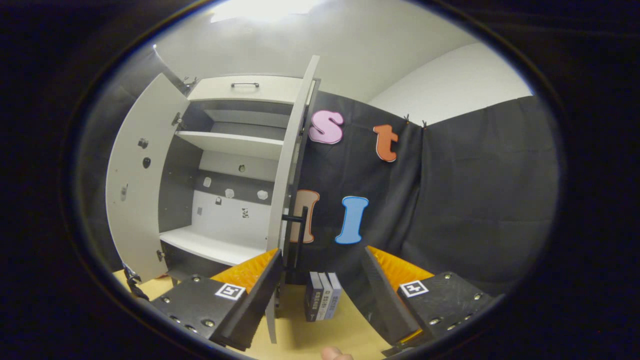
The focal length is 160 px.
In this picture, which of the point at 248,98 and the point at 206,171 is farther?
the point at 206,171

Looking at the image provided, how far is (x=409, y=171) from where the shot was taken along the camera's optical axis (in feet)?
2.800

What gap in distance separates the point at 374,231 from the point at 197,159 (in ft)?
3.409

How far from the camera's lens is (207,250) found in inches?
17.24

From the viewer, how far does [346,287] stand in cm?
83.2

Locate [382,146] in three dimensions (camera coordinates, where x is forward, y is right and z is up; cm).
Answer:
(86.4, 35.7, 24.8)

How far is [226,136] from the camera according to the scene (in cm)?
42.9

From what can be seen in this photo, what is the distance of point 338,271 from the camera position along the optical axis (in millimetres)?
828

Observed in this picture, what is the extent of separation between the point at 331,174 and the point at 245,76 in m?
0.668

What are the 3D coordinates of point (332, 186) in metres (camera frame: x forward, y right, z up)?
(0.819, 0.058, -0.018)

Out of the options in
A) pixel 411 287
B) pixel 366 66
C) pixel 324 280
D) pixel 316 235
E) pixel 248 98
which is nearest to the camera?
pixel 411 287

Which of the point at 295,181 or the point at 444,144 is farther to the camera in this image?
the point at 444,144

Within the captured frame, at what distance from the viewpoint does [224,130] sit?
65.8 centimetres

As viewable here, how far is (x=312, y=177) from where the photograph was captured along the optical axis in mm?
802

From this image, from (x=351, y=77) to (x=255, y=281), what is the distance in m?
2.004

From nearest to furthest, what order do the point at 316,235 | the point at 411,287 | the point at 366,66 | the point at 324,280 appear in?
the point at 411,287 < the point at 324,280 < the point at 316,235 < the point at 366,66

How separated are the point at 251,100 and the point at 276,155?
0.859ft

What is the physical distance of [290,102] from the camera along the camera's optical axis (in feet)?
1.522

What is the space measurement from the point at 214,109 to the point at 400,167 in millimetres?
1013

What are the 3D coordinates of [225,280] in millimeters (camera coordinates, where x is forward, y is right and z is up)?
(77, -67, -77)

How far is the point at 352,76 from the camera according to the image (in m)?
1.407

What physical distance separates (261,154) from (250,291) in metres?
0.625

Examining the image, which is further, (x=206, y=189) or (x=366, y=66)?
(x=366, y=66)
